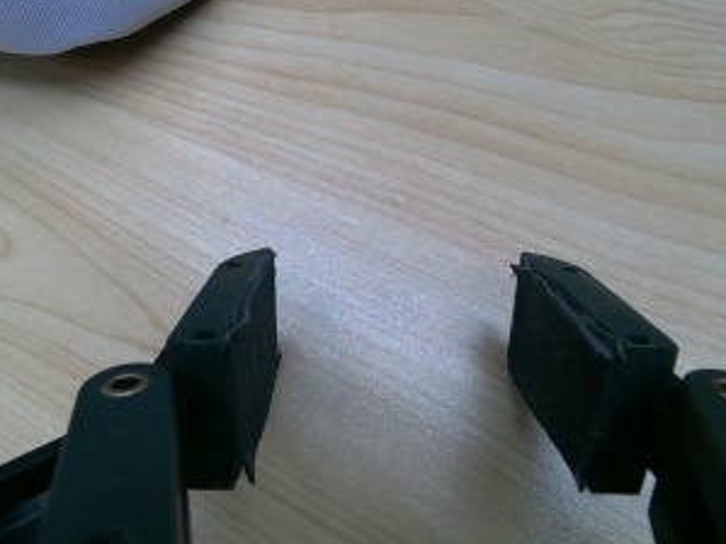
1. Estimate how far pixel [229, 115] lies from pixel [171, 370] in the physical scene.
A: 9.4cm
B: 16.2cm
A: 9.4cm
2. Nearer to camera: pixel [229, 115], or pixel [171, 370]?
A: pixel [171, 370]
B: pixel [229, 115]
A: pixel [171, 370]
3. Camera-to-pixel [299, 115] range?
A: 24.6cm
B: 14.2cm
B: 14.2cm
4. Pick the nearer of pixel [367, 397] and pixel [110, 163].
A: pixel [367, 397]
B: pixel [110, 163]
A: pixel [367, 397]
5. How far from the camera would you say pixel [615, 149] is?
A: 7.9cm
B: 13.8cm
B: 13.8cm
6. Depth to pixel [125, 103], please.
A: 23.6cm
B: 14.3cm
C: 38.9cm
D: 8.7cm
B: 14.3cm
